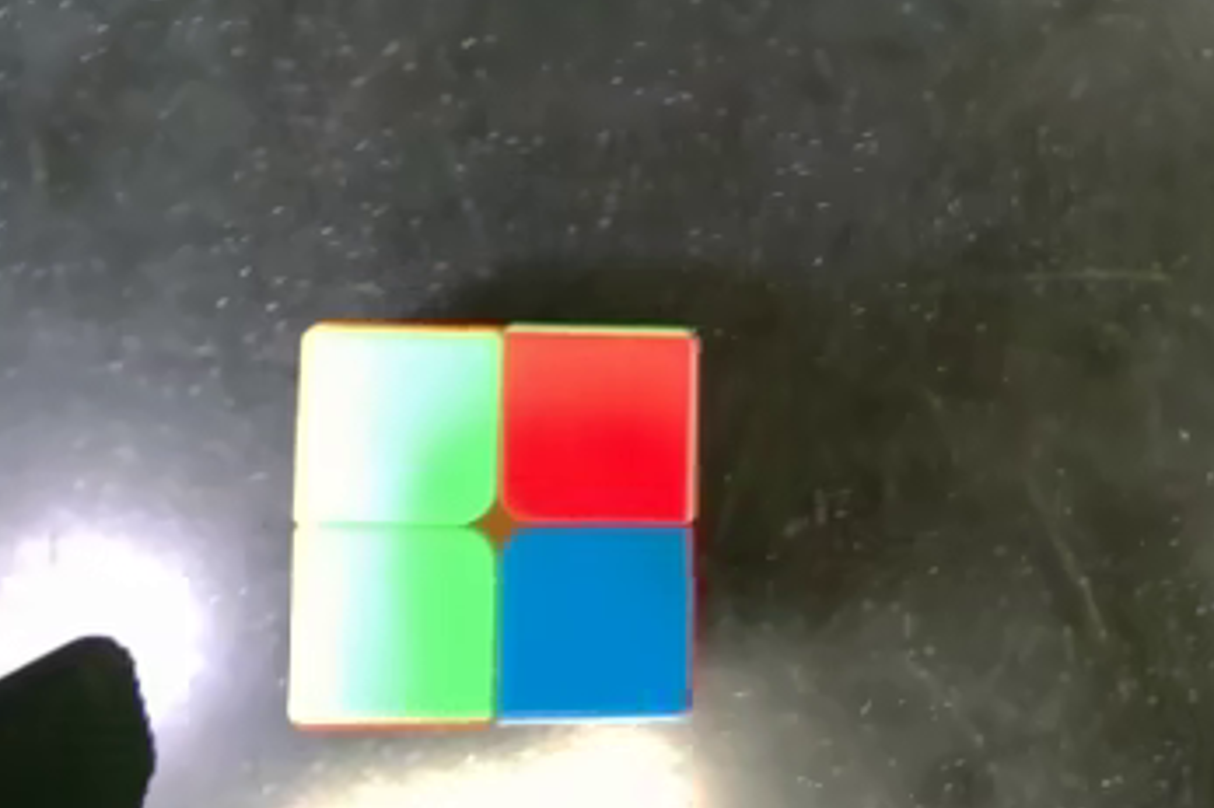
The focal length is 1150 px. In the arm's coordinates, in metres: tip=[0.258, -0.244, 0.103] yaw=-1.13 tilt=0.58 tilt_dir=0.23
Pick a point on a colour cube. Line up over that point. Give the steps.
Colour cube: at (498, 526)
Going straight down, the gripper lands at: (640, 585)
Error right in the picture ≈ -0.018 m
Error up in the picture ≈ 0.007 m
Picture right, in the arm's axes = (cos(yaw), sin(yaw)) = (cos(-1.13), sin(-1.13)) = (0.427, -0.904)
Picture up, in the arm's axes = (-sin(yaw), cos(yaw)) = (0.904, 0.427)
Move = error right × picture right + error up × picture up = -0.018 × (0.427, -0.904) + 0.007 × (0.904, 0.427) = (-0.001, 0.019) m
New position = tip + move = (0.258, -0.244) + (-0.001, 0.019) = (0.257, -0.225) m
Length of the move = √((-0.001)² + 0.019²) = 0.019 m
Already lined up (within 0.02 m)? 0.019 < 0.02, so yes
